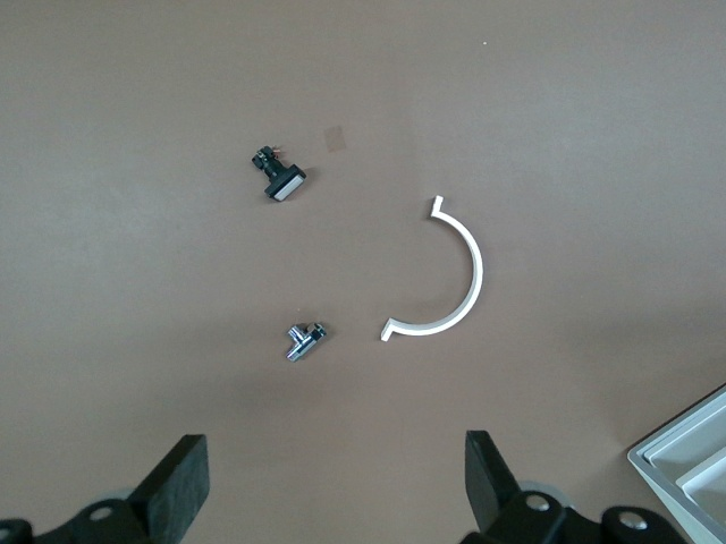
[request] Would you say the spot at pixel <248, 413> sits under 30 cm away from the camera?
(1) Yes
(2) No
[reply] 2
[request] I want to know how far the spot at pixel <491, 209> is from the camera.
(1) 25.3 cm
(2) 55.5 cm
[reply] 2
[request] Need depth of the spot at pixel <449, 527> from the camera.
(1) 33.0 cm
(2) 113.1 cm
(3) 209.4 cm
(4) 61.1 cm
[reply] 4
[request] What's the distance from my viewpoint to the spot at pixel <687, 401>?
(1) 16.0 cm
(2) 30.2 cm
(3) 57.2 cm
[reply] 3
